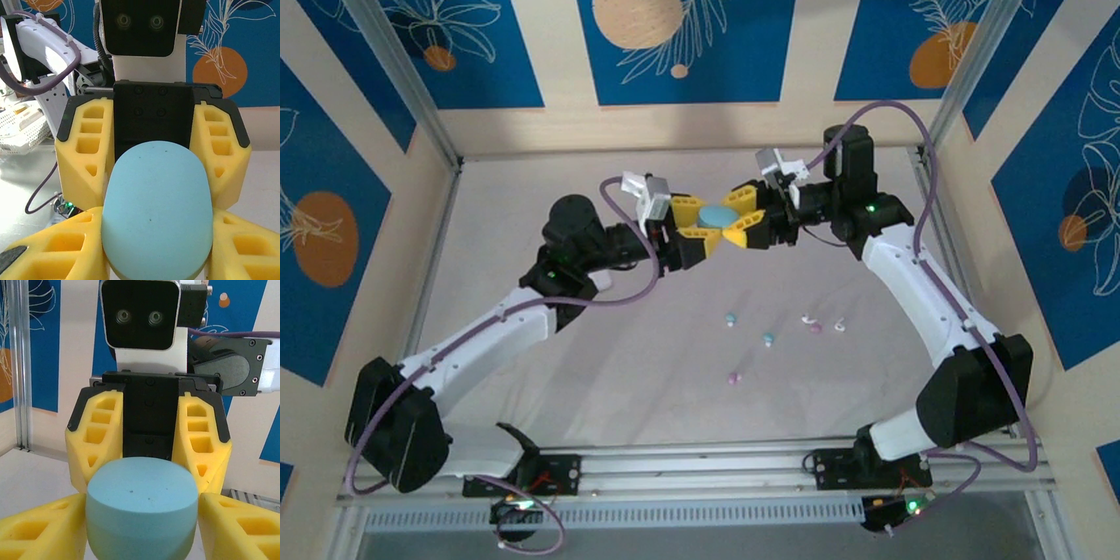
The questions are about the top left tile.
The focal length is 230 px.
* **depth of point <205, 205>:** 8.0 centimeters
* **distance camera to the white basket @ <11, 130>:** 91.8 centimeters
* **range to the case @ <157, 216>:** 7.7 centimeters
